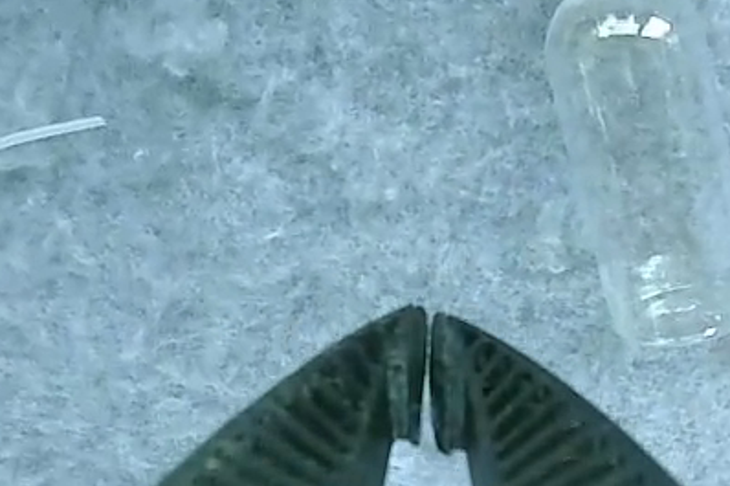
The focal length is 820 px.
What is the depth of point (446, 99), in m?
0.240
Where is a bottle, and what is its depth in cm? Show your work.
Position in the image: (628, 59)
Endpoints: (567, 149), (720, 115)
Apparent size = sqrt((720 - 567)**2 + (149 - 115)**2) = 157 px
True size ~ 4.5 cm
Depth = focal length * true size / apparent size = 820 * 4.5 / 157 = 23.5 cm
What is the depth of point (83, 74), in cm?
23.7
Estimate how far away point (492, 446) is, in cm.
10.0
